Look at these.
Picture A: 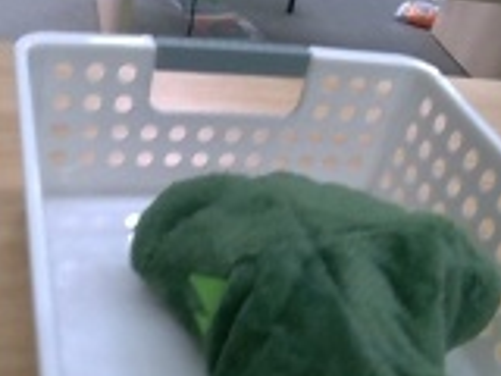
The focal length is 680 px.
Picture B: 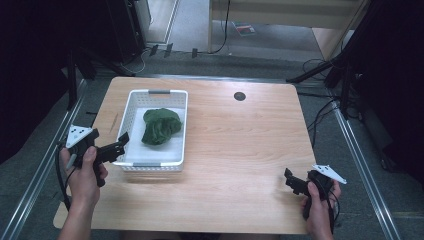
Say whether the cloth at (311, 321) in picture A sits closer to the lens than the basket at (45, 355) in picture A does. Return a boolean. False
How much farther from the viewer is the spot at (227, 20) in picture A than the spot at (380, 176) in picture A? 176.6 cm
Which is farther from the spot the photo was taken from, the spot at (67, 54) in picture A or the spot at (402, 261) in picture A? The spot at (67, 54) in picture A
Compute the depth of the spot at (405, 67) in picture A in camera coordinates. 36.6 cm
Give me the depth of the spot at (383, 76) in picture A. 36.6 cm
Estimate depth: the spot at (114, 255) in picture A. 31.9 cm
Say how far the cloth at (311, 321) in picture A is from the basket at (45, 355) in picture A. 9.5 cm
